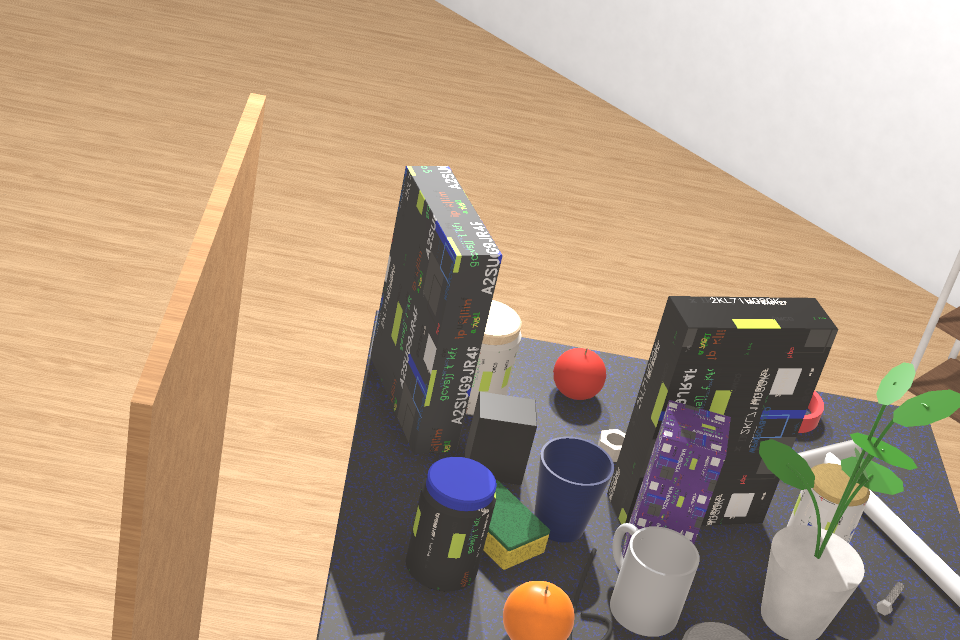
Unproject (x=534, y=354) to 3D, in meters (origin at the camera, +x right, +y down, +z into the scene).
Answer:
(0.074, 0.047, 2.082)

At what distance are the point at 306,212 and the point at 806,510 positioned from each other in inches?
97.92

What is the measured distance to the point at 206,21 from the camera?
4.92 metres

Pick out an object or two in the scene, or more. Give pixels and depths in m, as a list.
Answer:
- box (434, 307): 1.772 m

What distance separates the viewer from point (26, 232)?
3.75 meters

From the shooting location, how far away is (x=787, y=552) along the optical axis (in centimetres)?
169.3

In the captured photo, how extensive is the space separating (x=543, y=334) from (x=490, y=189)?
27.58 inches

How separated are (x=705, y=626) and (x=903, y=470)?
1.640 ft

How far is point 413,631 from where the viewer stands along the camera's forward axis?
5.312 feet

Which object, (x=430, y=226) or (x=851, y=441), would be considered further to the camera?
(x=851, y=441)

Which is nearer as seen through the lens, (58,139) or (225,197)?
(225,197)

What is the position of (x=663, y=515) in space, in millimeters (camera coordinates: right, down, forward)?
(203, 216, 1704)

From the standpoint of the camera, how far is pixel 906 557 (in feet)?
6.16

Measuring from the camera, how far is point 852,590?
65.78 inches

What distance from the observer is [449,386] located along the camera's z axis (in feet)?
5.94

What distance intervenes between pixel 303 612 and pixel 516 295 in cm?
128.6

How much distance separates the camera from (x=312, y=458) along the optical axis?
326.2 cm

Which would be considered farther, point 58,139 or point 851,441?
point 58,139
